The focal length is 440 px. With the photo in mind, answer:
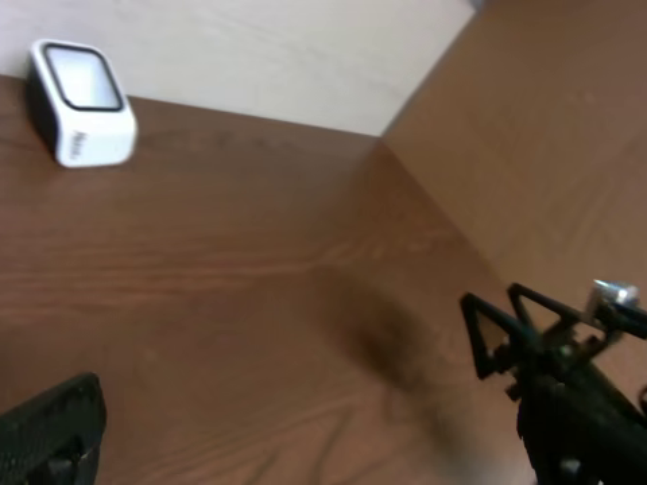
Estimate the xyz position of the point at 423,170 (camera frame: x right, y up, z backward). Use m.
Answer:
(0.237, 0.171, -1.046)

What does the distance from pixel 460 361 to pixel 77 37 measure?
68.6 centimetres

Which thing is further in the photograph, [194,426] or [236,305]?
[236,305]

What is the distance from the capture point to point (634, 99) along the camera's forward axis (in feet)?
2.552

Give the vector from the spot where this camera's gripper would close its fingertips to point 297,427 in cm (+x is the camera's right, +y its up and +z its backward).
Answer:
(-2.2, -14.6, -32.8)

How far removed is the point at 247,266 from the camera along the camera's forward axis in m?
0.533

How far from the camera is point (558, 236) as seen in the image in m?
0.870

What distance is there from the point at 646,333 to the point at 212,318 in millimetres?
393

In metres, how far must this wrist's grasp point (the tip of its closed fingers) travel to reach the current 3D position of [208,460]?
0.312

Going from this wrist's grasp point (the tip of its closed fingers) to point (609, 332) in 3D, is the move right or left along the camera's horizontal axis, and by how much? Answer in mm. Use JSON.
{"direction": "right", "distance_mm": 246}

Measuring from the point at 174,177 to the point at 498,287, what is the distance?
0.685m

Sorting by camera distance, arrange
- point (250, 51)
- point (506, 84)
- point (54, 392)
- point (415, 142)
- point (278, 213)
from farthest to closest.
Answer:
point (415, 142) > point (506, 84) > point (250, 51) > point (278, 213) > point (54, 392)

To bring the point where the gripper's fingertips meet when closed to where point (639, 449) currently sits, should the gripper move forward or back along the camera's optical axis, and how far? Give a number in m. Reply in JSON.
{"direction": "back", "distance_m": 0.031}

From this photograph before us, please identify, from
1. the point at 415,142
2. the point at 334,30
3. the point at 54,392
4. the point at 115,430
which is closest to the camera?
the point at 54,392

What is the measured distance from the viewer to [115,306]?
1.301 ft

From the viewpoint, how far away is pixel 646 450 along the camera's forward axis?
0.063 metres

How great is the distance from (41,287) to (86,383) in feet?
1.118

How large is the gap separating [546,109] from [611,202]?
216 millimetres

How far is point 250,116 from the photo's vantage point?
79.8 centimetres

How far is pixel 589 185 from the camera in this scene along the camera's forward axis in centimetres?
83.0

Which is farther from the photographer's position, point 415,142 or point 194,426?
point 415,142

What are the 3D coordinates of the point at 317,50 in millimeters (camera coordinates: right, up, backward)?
(-12, 342, -778)

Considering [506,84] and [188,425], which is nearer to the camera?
[188,425]

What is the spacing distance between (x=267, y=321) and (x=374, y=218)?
37.5 centimetres

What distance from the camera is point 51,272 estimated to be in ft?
1.252

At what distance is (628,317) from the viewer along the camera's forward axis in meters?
0.374

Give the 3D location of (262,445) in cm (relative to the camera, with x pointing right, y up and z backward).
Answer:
(-5.6, -18.3, -39.2)
